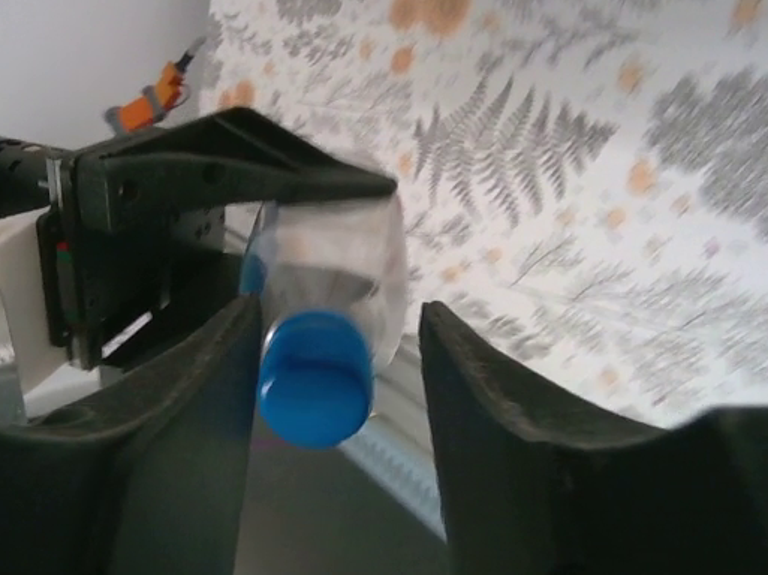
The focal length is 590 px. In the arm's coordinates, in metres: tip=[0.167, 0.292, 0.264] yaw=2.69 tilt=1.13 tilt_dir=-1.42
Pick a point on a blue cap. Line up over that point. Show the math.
Blue cap: at (315, 376)
Going straight down, the gripper lands at: (706, 262)
Error right in the image ≈ -0.001 m
Error up in the image ≈ -0.016 m
Image right, in the arm's axes = (cos(yaw), sin(yaw)) = (cos(2.69), sin(2.69)) = (-0.900, 0.436)
Image up, in the arm's axes = (-sin(yaw), cos(yaw)) = (-0.436, -0.900)
Move = error right × image right + error up × image up = -0.001 × (-0.900, 0.436) + (-0.016) × (-0.436, -0.900) = (0.008, 0.014) m
Goal = tip + move = (0.167, 0.292) + (0.008, 0.014) = (0.175, 0.306) m
Distance to move = √(0.008² + 0.014²) = 0.016 m
Already lined up (within 0.02 m)? 0.016 < 0.02, so yes
